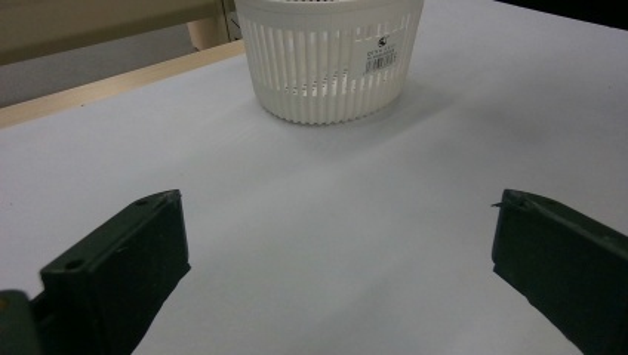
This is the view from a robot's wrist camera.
1. Are the camera and the basket located at (331, 56) separated by more than 0.3m?
No
2. How much distance separates the camera from the spot at pixel (468, 105)?
The estimated depth of the spot at pixel (468, 105) from the camera is 0.309m.
3. How far away from the viewer does the spot at pixel (211, 303) sit?
The spot at pixel (211, 303) sits 0.177m from the camera.
4. Measure how far the basket located at (331, 56) and the spot at pixel (391, 303) are from each other.
Straight-line distance, the basket located at (331, 56) to the spot at pixel (391, 303): 0.175m.
5. Out of the spot at pixel (451, 104) and the spot at pixel (391, 303), which is closer in?
Weighing the spot at pixel (451, 104) against the spot at pixel (391, 303) for camera distance, the nearer is the spot at pixel (391, 303).
6. Camera-to-spot at pixel (411, 284) range?
Looking through the camera, the spot at pixel (411, 284) is about 0.182m away.
7. Give the depth of the spot at pixel (470, 154) relative to the camera.
From where the picture was taken, the spot at pixel (470, 154) is about 0.259m away.
